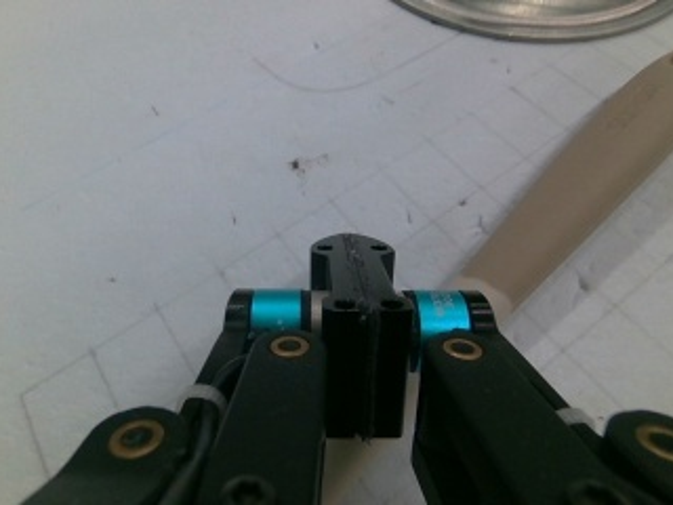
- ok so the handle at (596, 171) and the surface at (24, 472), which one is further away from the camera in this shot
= handle at (596, 171)
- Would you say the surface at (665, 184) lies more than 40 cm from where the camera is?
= no
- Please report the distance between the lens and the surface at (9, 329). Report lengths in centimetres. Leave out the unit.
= 11.9
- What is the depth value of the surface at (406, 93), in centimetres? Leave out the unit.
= 16.2
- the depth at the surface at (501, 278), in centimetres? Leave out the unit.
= 11.9
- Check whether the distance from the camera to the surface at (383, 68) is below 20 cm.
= yes
